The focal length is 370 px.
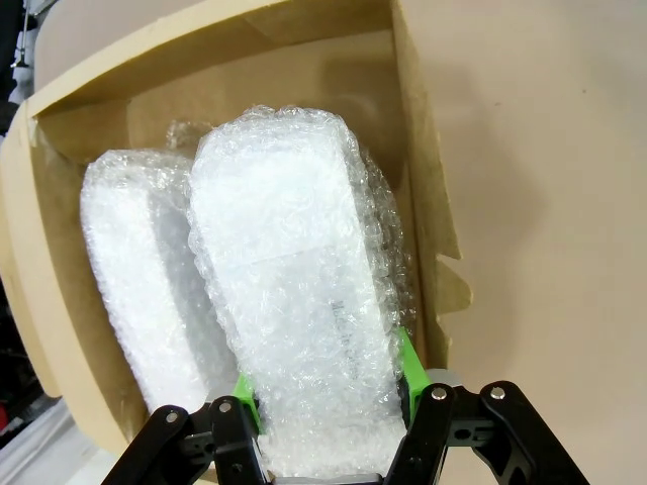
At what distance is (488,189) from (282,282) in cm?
13.7

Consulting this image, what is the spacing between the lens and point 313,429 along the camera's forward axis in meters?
0.12

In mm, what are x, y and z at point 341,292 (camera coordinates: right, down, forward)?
(4, 13, 107)

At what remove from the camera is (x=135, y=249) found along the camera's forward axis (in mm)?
146

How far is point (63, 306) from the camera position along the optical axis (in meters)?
0.16

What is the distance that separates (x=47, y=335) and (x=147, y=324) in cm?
11.3

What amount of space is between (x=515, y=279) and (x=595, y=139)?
97 millimetres

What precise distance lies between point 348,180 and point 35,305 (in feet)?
0.72

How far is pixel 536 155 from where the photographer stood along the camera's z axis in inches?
6.89

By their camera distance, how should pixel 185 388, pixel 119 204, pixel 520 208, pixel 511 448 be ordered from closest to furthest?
pixel 511 448, pixel 119 204, pixel 185 388, pixel 520 208

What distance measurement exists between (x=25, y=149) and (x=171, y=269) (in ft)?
0.36

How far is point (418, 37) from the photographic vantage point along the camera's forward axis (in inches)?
6.76

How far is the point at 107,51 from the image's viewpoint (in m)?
0.12

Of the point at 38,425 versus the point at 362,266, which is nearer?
the point at 362,266

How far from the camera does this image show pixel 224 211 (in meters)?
0.10

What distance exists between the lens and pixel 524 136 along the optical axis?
17.4 centimetres

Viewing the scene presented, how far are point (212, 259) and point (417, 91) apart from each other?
0.08 metres

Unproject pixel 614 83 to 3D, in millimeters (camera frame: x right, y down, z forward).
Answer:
(167, -96, 150)

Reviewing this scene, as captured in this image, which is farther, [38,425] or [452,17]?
[38,425]

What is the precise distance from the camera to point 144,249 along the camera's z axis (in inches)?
5.74

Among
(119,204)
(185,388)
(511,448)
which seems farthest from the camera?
(185,388)

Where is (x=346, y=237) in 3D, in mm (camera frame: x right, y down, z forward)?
(5, -3, 102)

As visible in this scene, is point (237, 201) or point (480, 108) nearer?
point (237, 201)
